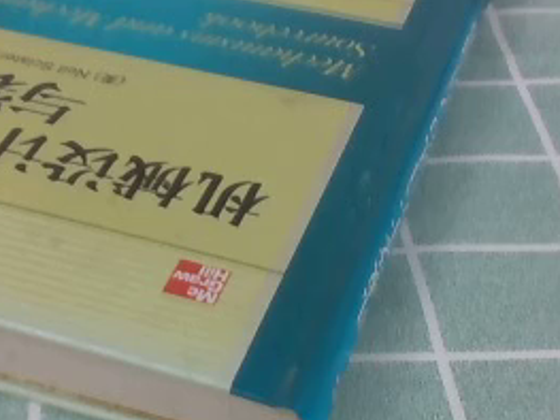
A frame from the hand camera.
Which one is closer to the lens, the spot at pixel (154, 20) or the spot at pixel (81, 404), in this image?

The spot at pixel (81, 404)

Which one is closer to the lens, the spot at pixel (350, 20) or the spot at pixel (81, 316), in this image?

The spot at pixel (81, 316)

Which one is closer to the lens, the spot at pixel (299, 344) or the spot at pixel (375, 173), in this image?

The spot at pixel (299, 344)

what is distance of the spot at pixel (245, 252) to the camera
(in centimeters)

~31.0cm

Can you measure the spot at pixel (154, 20) to the spot at pixel (299, 344) in centimeters?

~14.2cm

Find the distance between the spot at pixel (245, 252) and the spot at pixel (375, 173). (in centimeters)

~4.8cm

Please estimate how far the spot at pixel (81, 404) lies from the spot at pixel (350, 20). (in centimeters)

~16.1cm

